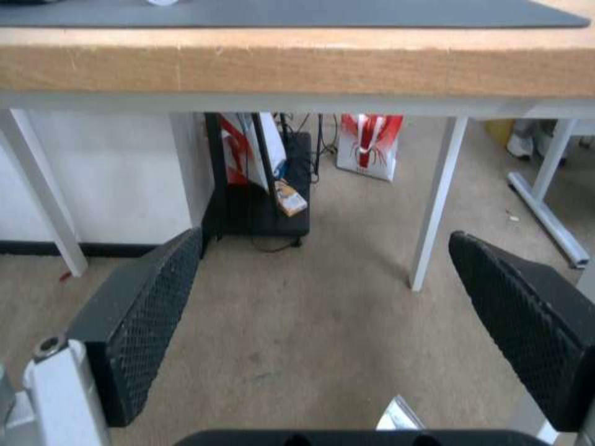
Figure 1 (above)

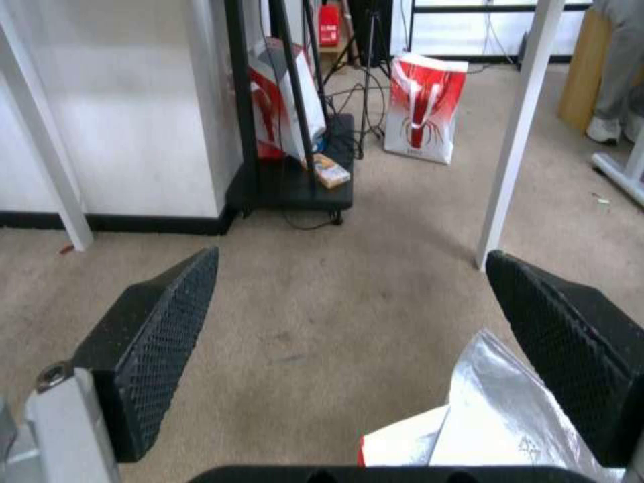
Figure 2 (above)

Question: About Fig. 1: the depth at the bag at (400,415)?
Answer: 487 millimetres.

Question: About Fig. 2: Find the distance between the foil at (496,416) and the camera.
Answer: 351 millimetres.

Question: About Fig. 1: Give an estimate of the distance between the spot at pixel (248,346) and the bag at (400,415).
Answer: 532 millimetres.

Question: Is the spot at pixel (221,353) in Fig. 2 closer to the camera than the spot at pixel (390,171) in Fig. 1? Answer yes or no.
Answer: Yes.

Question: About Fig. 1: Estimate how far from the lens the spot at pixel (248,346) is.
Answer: 911 millimetres.

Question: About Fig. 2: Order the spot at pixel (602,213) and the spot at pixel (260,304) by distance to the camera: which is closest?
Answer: The spot at pixel (260,304).

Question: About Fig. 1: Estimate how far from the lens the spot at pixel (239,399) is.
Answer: 808 millimetres.

